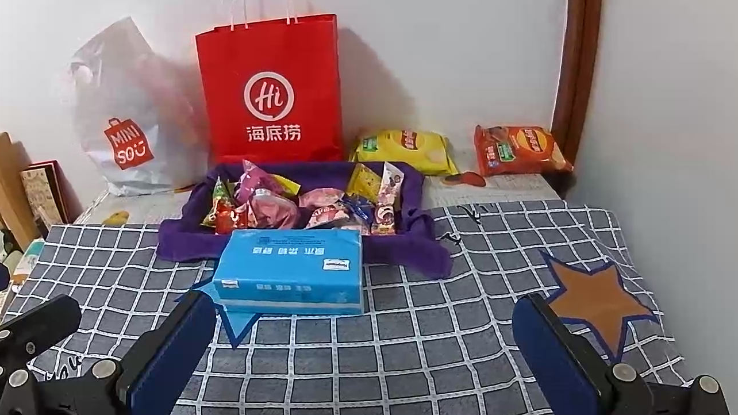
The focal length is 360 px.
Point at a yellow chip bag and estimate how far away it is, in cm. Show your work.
Location: (422, 151)
Endpoints: (359, 140), (450, 157)
Size in the image = √((450 - 359)² + (157 - 140)²) = 93 px
True size ≈ 16.7 cm
Distance = focal length · true size / size in the image = 360 · 16.7 / 93 = 64.6 cm
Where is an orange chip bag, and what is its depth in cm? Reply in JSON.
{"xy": [502, 148], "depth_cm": 63.2}
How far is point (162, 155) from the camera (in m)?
0.545
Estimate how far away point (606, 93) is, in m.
0.540
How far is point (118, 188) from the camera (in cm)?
57.5
